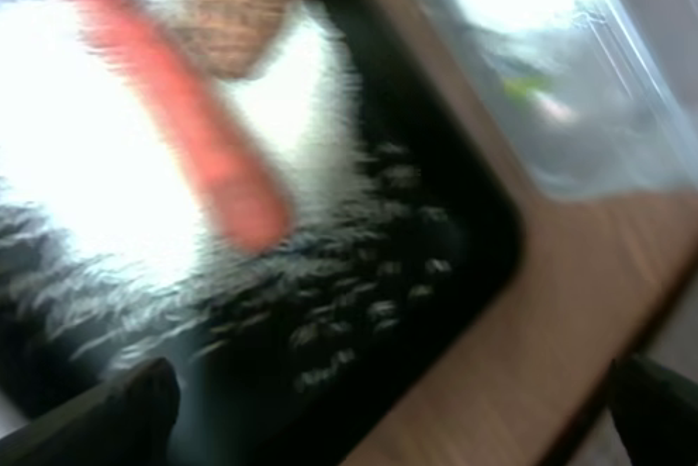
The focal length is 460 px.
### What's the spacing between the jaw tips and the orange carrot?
The orange carrot is located 126 mm from the end effector's fingertips.

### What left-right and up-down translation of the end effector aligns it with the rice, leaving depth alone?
Aiming the tool tip at the rice without moving forward requires 125 mm left and 17 mm up.

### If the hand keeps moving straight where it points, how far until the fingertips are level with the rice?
The remaining forward travel before the fingers are even with the rice is 87 mm.

